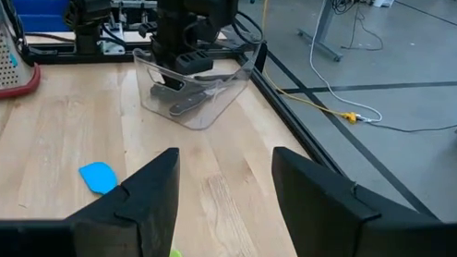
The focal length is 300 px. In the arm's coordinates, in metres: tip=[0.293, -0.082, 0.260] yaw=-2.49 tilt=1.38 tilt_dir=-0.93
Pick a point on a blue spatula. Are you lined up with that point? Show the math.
Blue spatula: pixel (100, 177)
Going straight down, the gripper lands: below the picture
Offset right in the picture ≈ -0.130 m
Offset up in the picture ≈ 0.224 m
Picture right, in the arm's axes = (cos(yaw), sin(yaw)) = (cos(-2.49), sin(-2.49)) = (-0.795, -0.606)
Picture up, in the arm's axes = (-sin(yaw), cos(yaw)) = (0.606, -0.795)
Move = offset right × picture right + offset up × picture up = -0.130 × (-0.795, -0.606) + 0.224 × (0.606, -0.795) = (0.239, -0.099) m
Goal = tip + move = (0.293, -0.082) + (0.239, -0.099) = (0.532, -0.181) m
Length of the move = √(0.239² + (-0.099)²) = 0.259 m
Lined up (within 0.02 m)? 0.259 ≥ 0.02, so no
